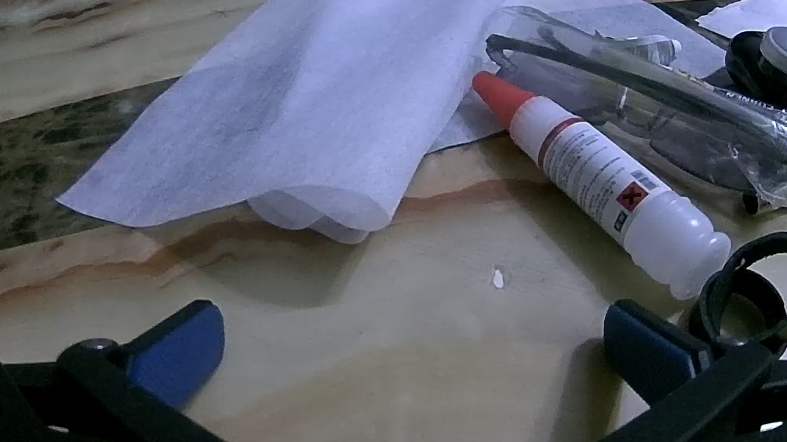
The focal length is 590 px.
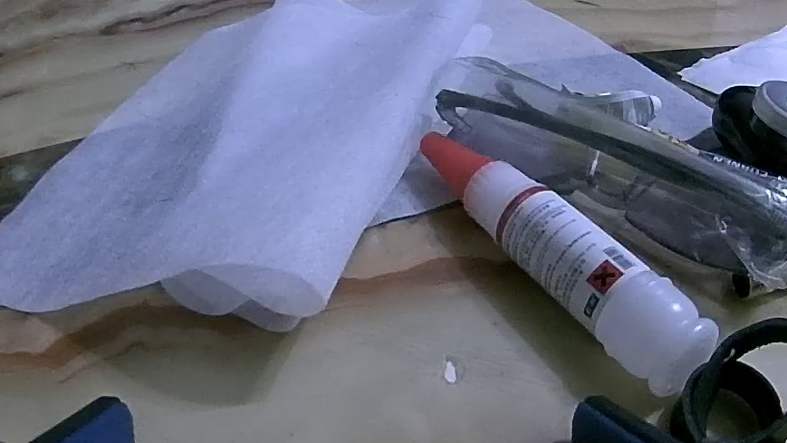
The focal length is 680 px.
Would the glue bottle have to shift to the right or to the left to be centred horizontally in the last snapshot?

Left

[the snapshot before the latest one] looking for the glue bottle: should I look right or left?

Right

